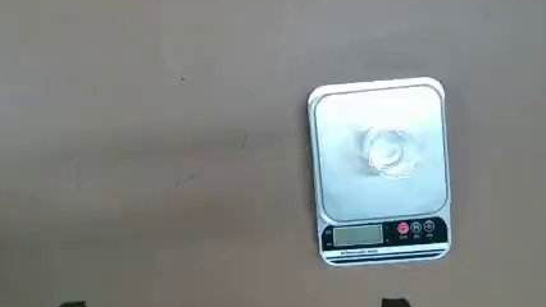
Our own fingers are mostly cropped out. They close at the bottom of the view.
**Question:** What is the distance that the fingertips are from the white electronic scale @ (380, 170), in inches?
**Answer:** About 15.6 inches.

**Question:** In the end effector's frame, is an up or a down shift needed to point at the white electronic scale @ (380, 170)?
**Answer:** Down.

